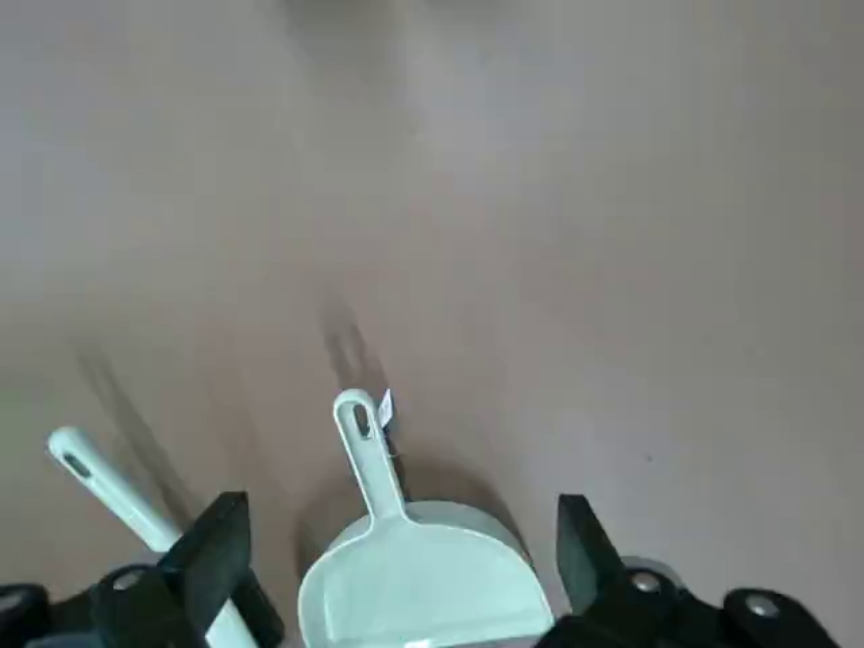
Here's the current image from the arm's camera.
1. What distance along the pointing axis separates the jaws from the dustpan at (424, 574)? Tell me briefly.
Approx. 31.8 cm.
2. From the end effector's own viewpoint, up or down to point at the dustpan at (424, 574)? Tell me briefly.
Go down to aim at the dustpan at (424, 574).
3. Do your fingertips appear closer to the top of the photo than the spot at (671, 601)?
Yes.
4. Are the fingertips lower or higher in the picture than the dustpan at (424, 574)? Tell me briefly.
The fingertips are higher in the picture.
